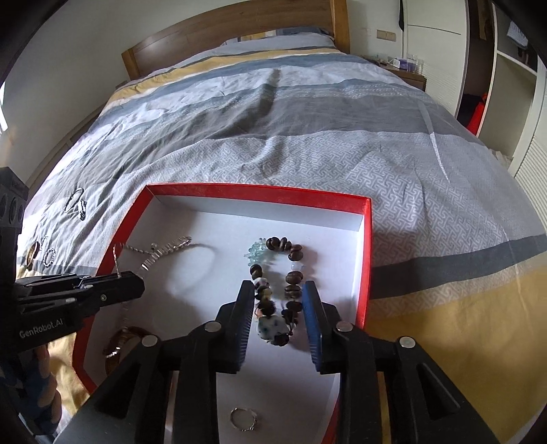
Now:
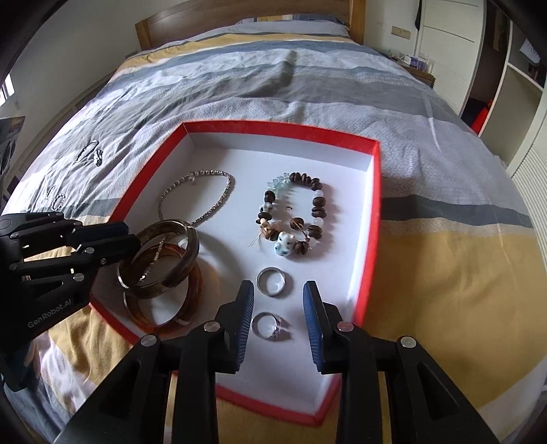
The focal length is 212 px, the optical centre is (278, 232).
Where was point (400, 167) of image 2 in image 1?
[401, 216]
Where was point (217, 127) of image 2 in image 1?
[180, 191]
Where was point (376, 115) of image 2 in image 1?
[369, 143]
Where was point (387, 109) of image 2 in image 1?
[382, 131]
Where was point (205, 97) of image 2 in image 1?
[180, 138]
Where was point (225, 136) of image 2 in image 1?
[190, 199]
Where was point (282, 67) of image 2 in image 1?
[262, 92]
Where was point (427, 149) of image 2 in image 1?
[433, 180]
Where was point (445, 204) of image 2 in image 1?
[455, 259]
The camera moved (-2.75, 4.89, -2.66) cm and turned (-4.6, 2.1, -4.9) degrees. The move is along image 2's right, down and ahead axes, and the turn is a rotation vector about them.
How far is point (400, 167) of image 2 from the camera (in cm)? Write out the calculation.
Match in image 1: (401, 216)
Lens distortion: too large to triangulate
Depth ~ 17.8 cm
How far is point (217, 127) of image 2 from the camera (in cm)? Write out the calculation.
Match in image 1: (180, 191)
Lens distortion: too large to triangulate
Depth ~ 19.1 cm
